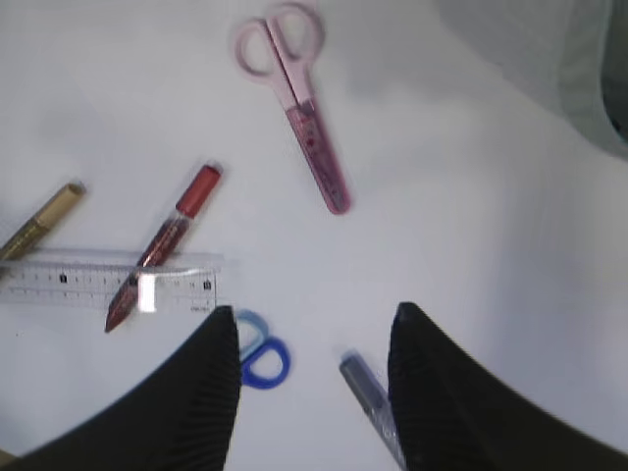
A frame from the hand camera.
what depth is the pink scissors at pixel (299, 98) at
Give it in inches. 11.2 in
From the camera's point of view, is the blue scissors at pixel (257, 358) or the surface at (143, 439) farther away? The blue scissors at pixel (257, 358)
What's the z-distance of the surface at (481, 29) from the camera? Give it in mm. 263 mm
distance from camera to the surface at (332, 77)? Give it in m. 0.282 m
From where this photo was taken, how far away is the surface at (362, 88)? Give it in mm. 280 mm
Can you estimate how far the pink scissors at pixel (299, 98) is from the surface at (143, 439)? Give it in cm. 24.0 cm
